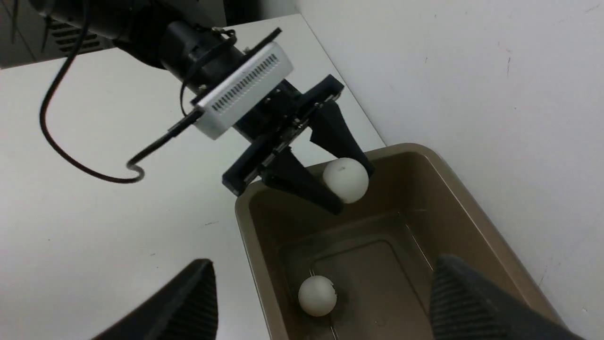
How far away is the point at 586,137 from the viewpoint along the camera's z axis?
0.298 m

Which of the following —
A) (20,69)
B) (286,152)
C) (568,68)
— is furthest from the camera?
(20,69)

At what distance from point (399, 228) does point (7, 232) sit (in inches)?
19.01

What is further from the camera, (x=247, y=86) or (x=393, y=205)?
(x=393, y=205)

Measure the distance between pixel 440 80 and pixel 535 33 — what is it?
0.137m

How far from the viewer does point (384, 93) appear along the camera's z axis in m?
0.586

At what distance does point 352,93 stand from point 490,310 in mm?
633

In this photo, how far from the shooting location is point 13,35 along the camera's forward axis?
2.736ft

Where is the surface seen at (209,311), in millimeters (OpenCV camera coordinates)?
(-26, 34, 110)

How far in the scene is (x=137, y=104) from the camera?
69.0 cm

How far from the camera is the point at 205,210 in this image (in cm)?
55.5

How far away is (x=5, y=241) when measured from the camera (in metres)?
0.520

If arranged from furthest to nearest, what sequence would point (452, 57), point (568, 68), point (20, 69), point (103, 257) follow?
point (20, 69), point (103, 257), point (452, 57), point (568, 68)

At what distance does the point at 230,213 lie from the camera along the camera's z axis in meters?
0.553

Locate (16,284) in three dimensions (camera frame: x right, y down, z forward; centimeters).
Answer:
(-33.2, 12.1, 48.3)

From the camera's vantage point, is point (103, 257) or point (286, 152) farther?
point (103, 257)

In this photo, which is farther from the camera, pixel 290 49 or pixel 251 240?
pixel 290 49

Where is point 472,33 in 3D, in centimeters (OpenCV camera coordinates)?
(14.2, -12.7, 37.9)

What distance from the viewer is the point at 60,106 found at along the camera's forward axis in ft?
2.239

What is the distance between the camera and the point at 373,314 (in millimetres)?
461

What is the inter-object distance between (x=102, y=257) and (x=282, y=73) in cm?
33.6

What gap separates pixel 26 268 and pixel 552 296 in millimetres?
556

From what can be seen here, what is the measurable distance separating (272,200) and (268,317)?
13.7 cm
